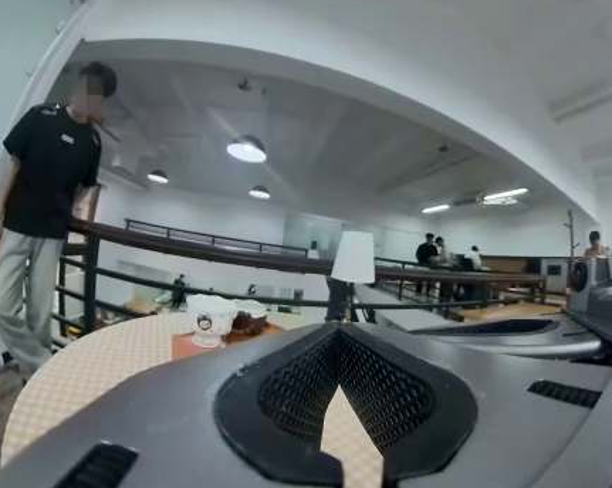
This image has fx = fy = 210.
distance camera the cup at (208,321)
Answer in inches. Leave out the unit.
16.5
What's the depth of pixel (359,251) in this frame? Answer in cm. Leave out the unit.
71.2
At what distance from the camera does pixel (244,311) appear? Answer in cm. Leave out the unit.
48.3
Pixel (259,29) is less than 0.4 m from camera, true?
no
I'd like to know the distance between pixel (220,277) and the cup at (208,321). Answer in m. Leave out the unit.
5.861
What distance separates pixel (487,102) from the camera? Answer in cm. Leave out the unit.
130.5
